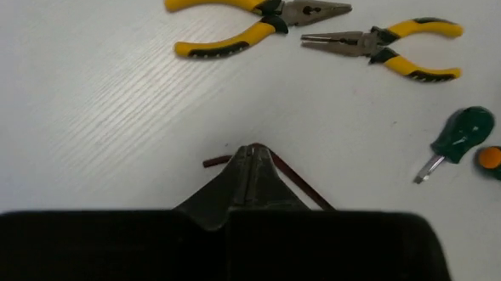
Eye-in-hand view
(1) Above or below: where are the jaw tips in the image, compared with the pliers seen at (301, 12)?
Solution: Below
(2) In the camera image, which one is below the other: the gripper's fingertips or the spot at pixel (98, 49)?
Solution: The gripper's fingertips
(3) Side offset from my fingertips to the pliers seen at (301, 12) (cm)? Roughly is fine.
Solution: 4 cm right
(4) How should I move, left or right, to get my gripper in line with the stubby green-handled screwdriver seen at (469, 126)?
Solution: Right
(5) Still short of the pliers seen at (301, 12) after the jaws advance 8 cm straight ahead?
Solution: Yes
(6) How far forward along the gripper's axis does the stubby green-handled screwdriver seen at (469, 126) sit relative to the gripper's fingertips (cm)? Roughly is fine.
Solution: 11 cm
